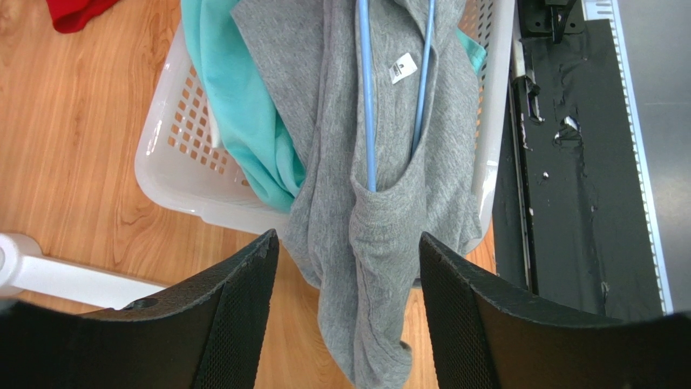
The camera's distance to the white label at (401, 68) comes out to 0.23 meters.
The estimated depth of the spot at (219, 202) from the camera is 0.25 meters.
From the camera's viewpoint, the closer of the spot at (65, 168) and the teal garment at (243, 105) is the teal garment at (243, 105).
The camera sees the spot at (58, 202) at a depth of 0.36 meters.
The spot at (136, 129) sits 0.38 meters from the camera.
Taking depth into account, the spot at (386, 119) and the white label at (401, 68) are 0.04 meters apart.
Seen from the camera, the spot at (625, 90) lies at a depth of 0.39 meters.
